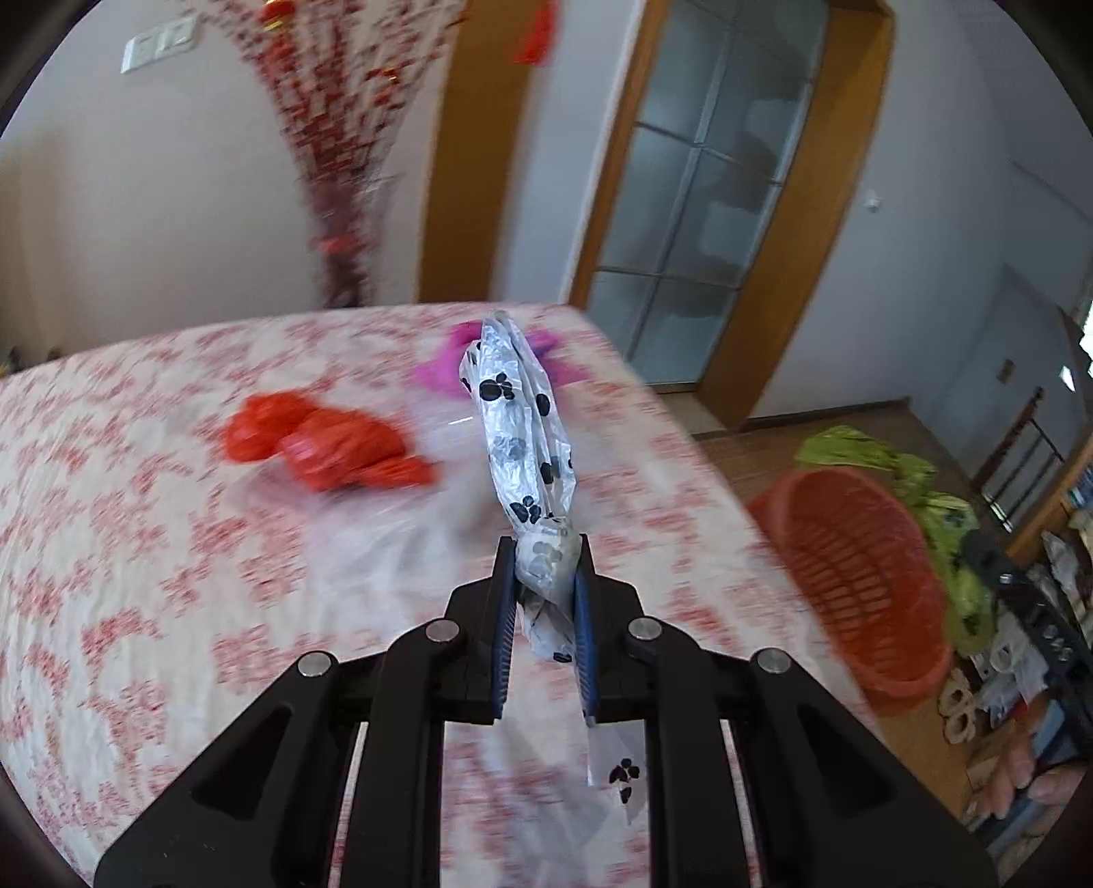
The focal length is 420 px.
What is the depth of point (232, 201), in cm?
53.8
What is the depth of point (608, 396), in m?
0.389
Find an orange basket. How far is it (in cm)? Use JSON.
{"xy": [848, 541], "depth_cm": 43.2}
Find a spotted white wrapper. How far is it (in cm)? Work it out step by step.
Position in the image: (503, 374)
Edges: (497, 494), (575, 475)
Apparent size = √((575 - 497)² + (494 - 475)²) = 80 px
Actual size ≈ 2.3 cm
Distance = focal length · actual size / apparent size = 420 · 2.3 / 80 = 12.1 cm
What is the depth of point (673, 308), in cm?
155.6
